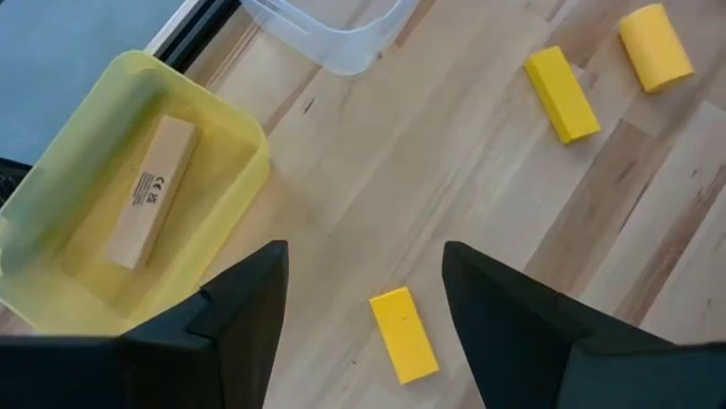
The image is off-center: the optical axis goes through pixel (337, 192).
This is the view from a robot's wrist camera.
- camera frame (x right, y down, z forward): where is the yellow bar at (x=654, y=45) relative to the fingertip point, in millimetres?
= (230, -130, 187)
